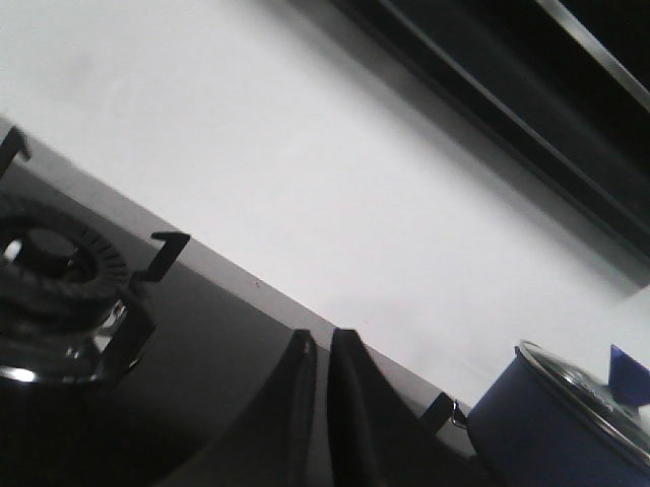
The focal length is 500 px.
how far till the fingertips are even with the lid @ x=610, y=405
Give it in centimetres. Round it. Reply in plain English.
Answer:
The axial distance from the jaws to the lid @ x=610, y=405 is 20 cm.
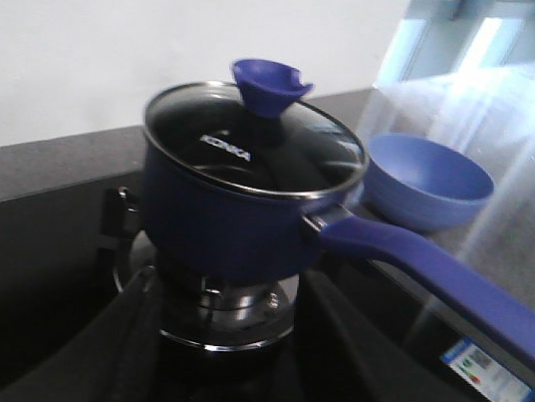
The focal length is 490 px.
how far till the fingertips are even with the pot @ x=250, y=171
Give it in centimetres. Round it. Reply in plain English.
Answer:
The axial distance from the jaws to the pot @ x=250, y=171 is 19 cm.
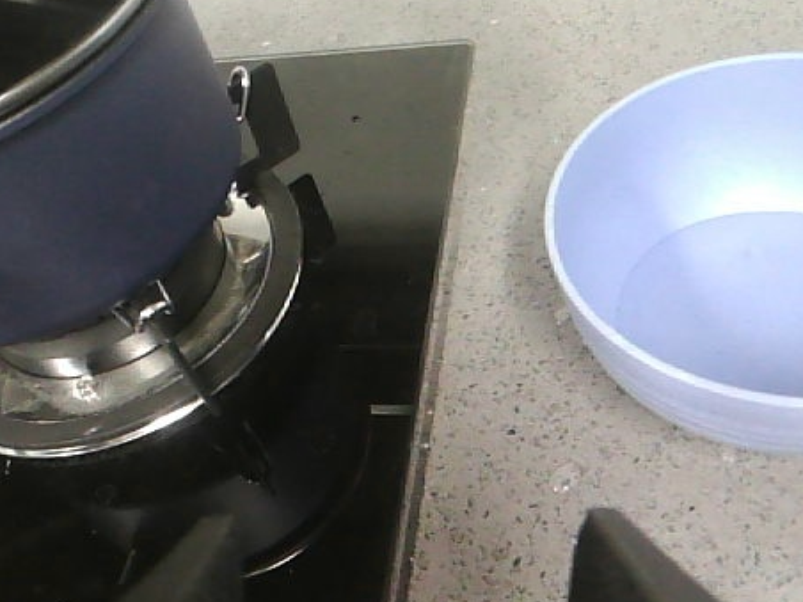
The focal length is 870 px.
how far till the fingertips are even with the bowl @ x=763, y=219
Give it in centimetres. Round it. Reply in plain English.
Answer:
The axial distance from the jaws to the bowl @ x=763, y=219 is 24 cm.
